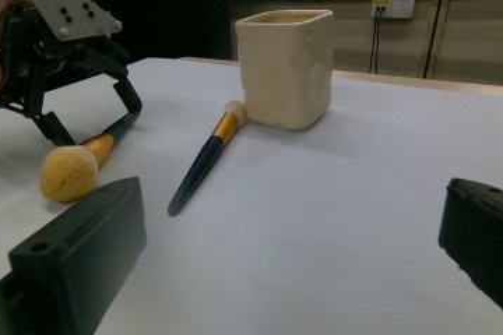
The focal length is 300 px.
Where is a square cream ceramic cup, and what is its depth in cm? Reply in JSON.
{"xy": [282, 36], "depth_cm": 26.9}
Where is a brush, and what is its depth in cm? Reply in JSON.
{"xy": [234, 119], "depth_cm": 33.0}
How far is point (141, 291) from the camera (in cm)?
18.0
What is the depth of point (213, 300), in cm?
17.0
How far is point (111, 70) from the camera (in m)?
0.339
